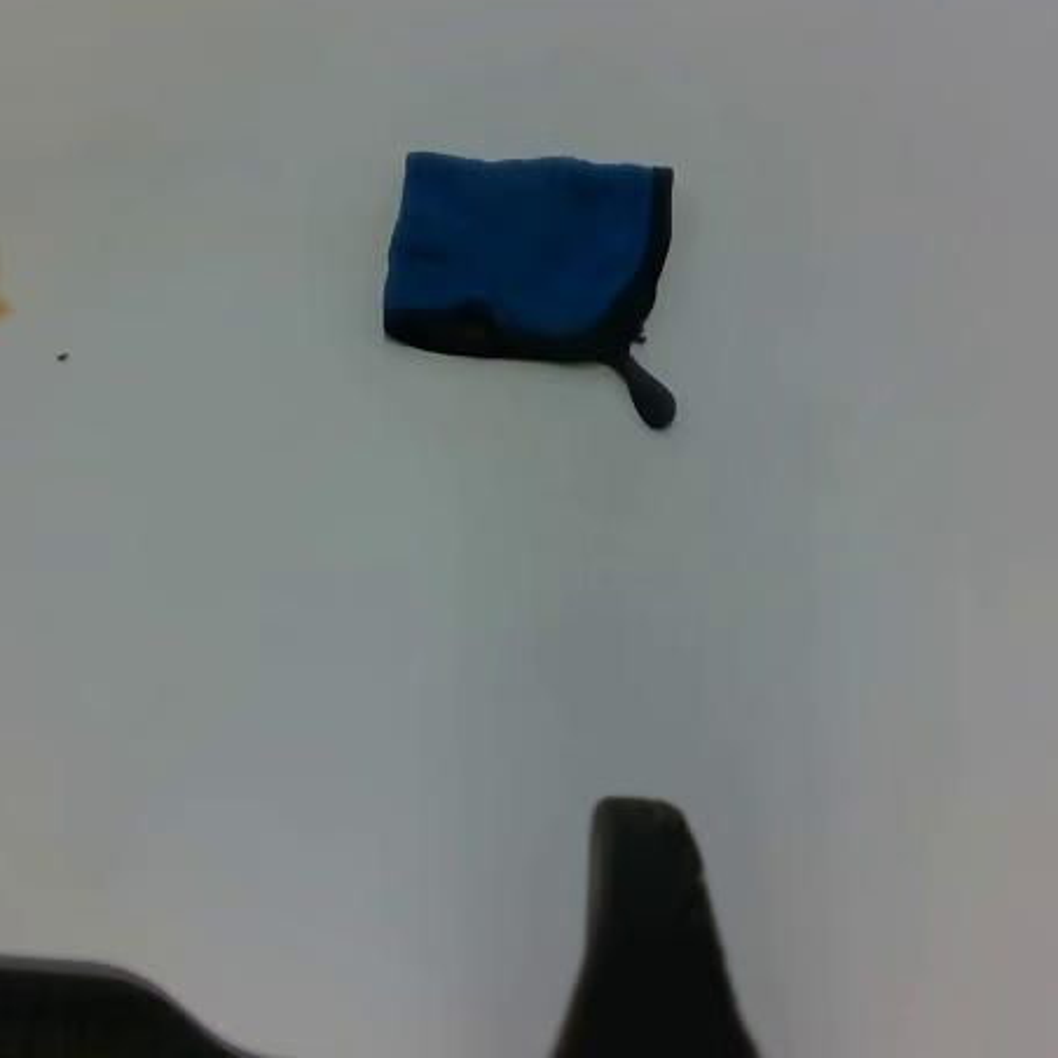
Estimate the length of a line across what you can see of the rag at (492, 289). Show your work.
Real span ≈ 11.3 cm
Opposite edges: (384, 285), (653, 295)
Span in pixels = √((653 - 384)² + (295 - 285)²) = 269 px
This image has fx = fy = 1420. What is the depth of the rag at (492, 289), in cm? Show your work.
Distance = focal length · real span / span in pixels = 1420 · 11.3 / 269 = 59.7 cm
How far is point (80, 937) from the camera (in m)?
0.469
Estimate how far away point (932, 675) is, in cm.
51.6
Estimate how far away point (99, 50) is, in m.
0.693
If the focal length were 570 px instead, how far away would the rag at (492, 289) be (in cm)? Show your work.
Distance = focal length · real span / span in pixels = 570 · 11.3 / 269 = 23.9 cm
